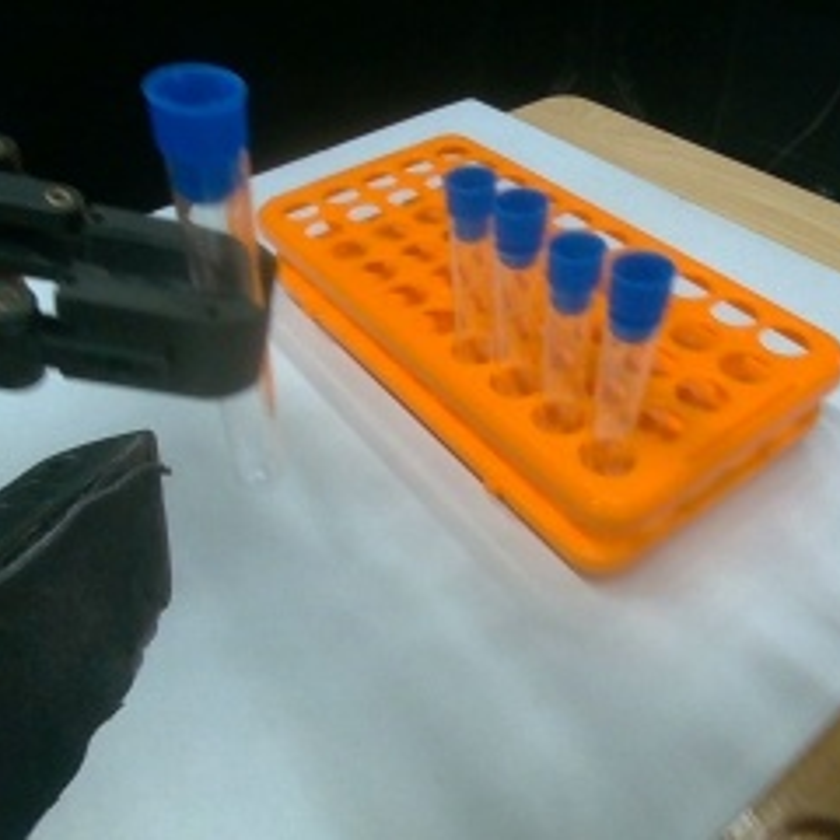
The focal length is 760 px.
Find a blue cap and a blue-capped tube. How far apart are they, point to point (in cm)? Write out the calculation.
Blue cap: pixel (194, 92), depth ≈ 13.3 cm
Blue-capped tube: pixel (642, 278), depth ≈ 19.2 cm
Offset across the image ≈ 9.5 cm
Depth offset = 19.2 - 13.3 = 5.9 cm
Straight-line distance = √(offset across the image² + depth offset²) = √(9.5² + 5.9²) = 11.2 cm
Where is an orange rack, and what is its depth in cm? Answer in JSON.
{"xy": [750, 365], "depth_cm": 27.2}
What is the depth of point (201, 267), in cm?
14.9
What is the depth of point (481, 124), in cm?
52.8
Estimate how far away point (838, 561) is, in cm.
26.4
